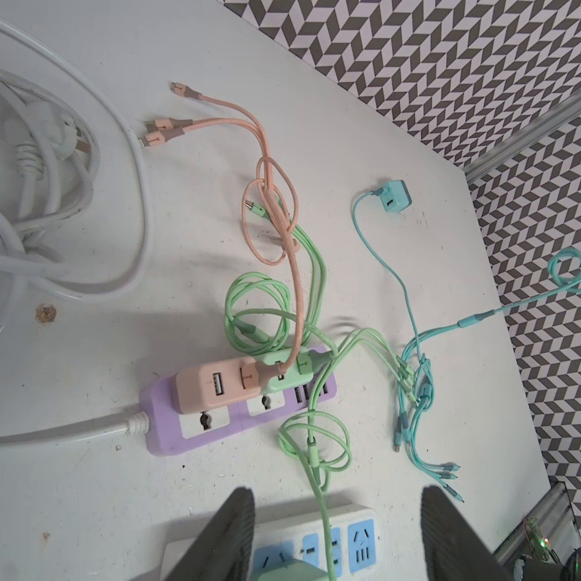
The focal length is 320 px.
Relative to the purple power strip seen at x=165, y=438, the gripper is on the right.
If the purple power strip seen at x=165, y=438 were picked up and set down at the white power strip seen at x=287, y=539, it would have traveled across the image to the right.
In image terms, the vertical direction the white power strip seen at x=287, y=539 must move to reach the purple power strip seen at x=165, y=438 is up.
